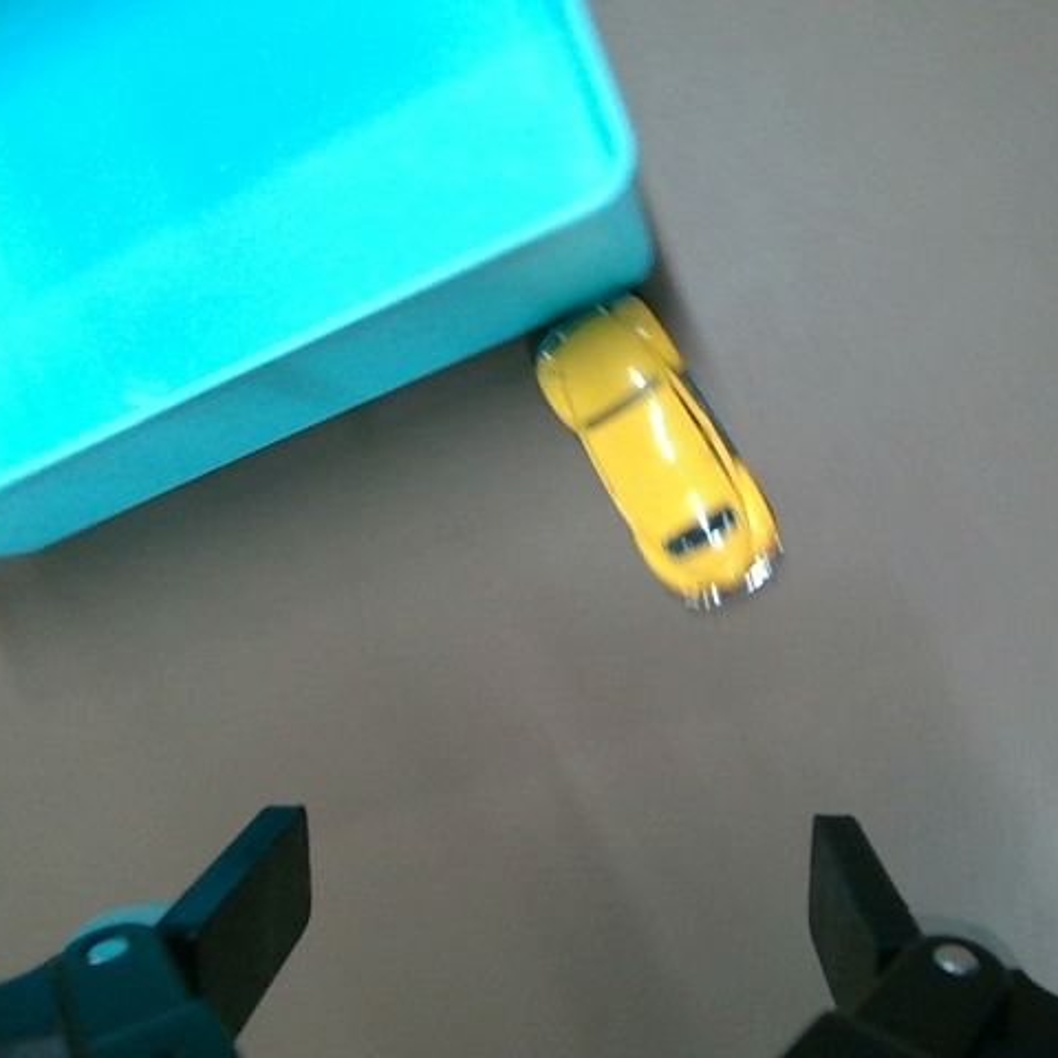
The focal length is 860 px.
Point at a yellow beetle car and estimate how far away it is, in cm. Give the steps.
Pixel: (611, 373)
Edges: (576, 316), (745, 592)
Size in the image = √((745 − 576)² + (592 − 316)²) = 324 px
True size ≈ 11.6 cm
Distance from the camera = focal length × true size / size in the image = 860 × 11.6 / 324 = 30.8 cm
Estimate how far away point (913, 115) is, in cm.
29.4
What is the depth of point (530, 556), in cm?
32.7
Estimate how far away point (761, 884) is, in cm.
31.6
